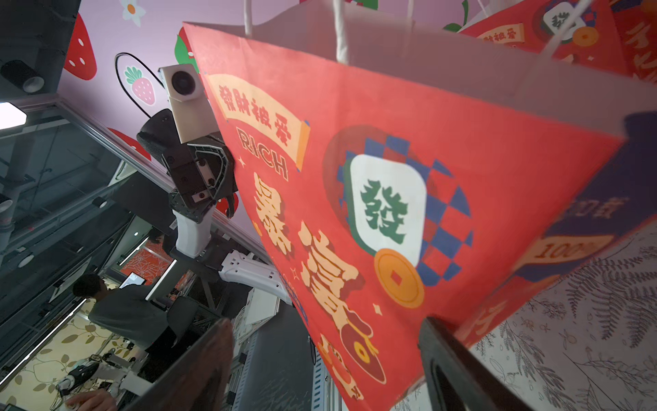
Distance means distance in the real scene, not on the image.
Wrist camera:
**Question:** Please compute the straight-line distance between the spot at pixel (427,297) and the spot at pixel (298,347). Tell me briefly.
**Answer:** Best guess: 67.6 cm.

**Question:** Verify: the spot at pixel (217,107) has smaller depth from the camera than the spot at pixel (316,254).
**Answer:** nope

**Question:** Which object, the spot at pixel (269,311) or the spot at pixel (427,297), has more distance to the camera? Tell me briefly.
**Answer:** The more distant is the spot at pixel (269,311).

